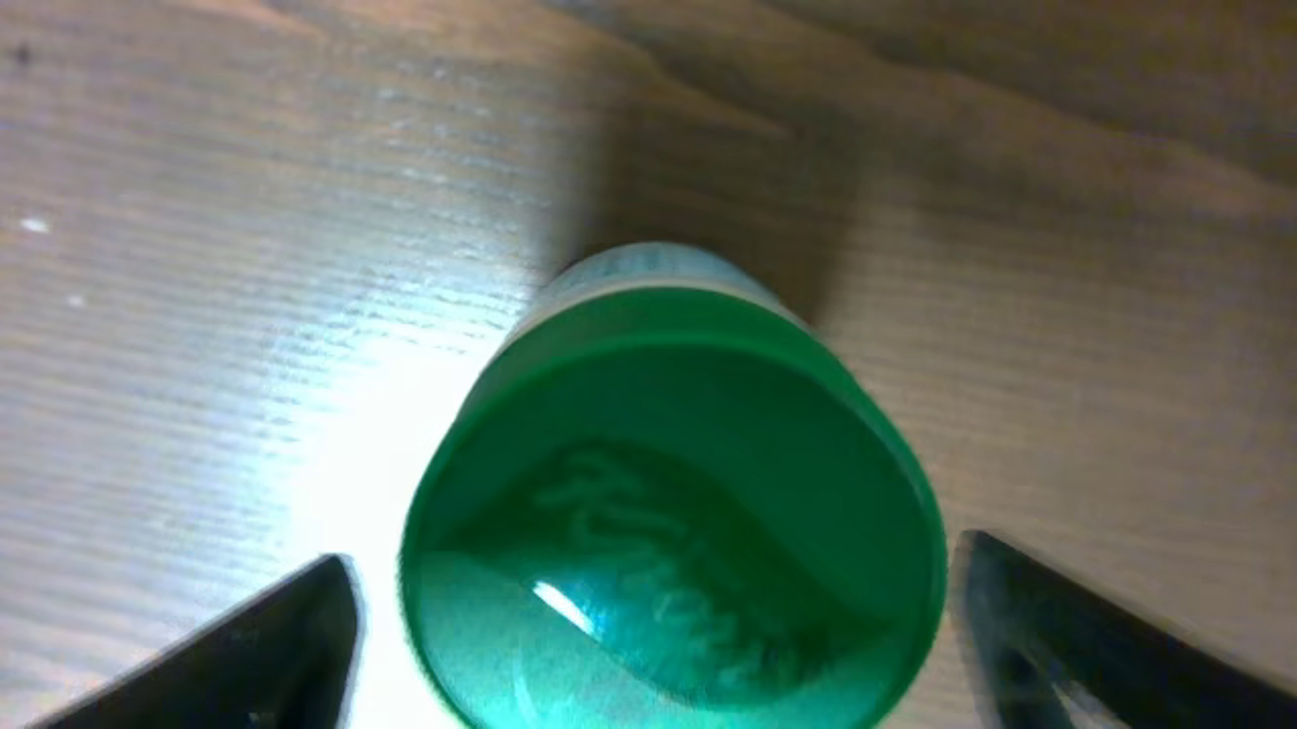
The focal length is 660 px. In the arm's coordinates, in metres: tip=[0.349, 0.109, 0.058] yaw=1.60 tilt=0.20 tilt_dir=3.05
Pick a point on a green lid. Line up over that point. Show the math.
Green lid: at (673, 549)
Where the gripper would land: (640, 602)
Offset right in the picture: about 0.003 m
Offset up in the picture: about 0.017 m
Picture right, in the arm's axes = (cos(yaw), sin(yaw)) = (cos(1.60), sin(1.60)) = (-0.029, 1.000)
Picture up, in the arm's axes = (-sin(yaw), cos(yaw)) = (-1.000, -0.029)
Move = offset right * picture right + offset up * picture up = 0.003 * (-0.029, 1.000) + 0.017 * (-1.000, -0.029) = (-0.017, 0.003) m
Target = tip + move = (0.349, 0.109) + (-0.017, 0.003) = (0.332, 0.112) m
Length of the move = sqrt((-0.017)^2 + 0.003^2) = 0.017 m
Already lined up (within 0.02 m)? 0.017 < 0.02, so yes
